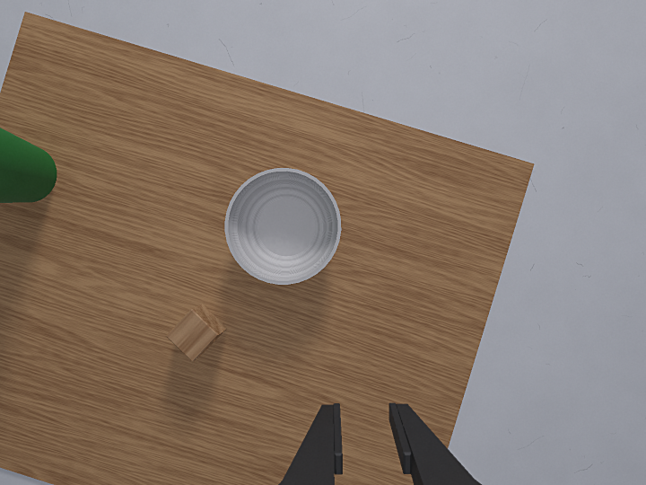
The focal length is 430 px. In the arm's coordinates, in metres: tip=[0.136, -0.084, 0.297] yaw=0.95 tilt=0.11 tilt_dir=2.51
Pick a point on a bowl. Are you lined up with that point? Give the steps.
Bowl: at (283, 225)
Where the gripper would land: (341, 301)
Error right in the image ~ -0.055 m
Error up in the image ~ 0.073 m
Image right, in the arm's axes = (cos(yaw), sin(yaw)) = (cos(0.95), sin(0.95)) = (0.582, 0.813)
Image up, in the arm's axes = (-sin(yaw), cos(yaw)) = (-0.813, 0.582)
Move = error right * image right + error up * image up = -0.055 * (0.582, 0.813) + 0.073 * (-0.813, 0.582) = (-0.091, -0.002) m
Goal = tip + move = (0.136, -0.084) + (-0.091, -0.002) = (0.045, -0.086) m
Distance to move = sqrt((-0.091)**2 + (-0.002)**2) = 0.091 m
Lined up (within 0.02 m)? 0.091 >= 0.02, so no
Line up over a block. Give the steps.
Block: at (196, 331)
Where the gripper would land: (341, 301)
Error right in the image ~ -0.130 m
Error up in the image ~ -0.021 m
Image right, in the arm's axes = (cos(yaw), sin(yaw)) = (cos(0.95), sin(0.95)) = (0.582, 0.813)
Image up, in the arm's axes = (-sin(yaw), cos(yaw)) = (-0.813, 0.582)
Move = error right * image right + error up * image up = -0.130 * (0.582, 0.813) + (-0.021) * (-0.813, 0.582) = (-0.059, -0.118) m
Goal = tip + move = (0.136, -0.084) + (-0.059, -0.118) = (0.077, -0.202) m
Distance to move = sqrt((-0.059)**2 + (-0.118)**2) = 0.132 m
Already lined up (within 0.02 m)? 0.132 >= 0.02, so no
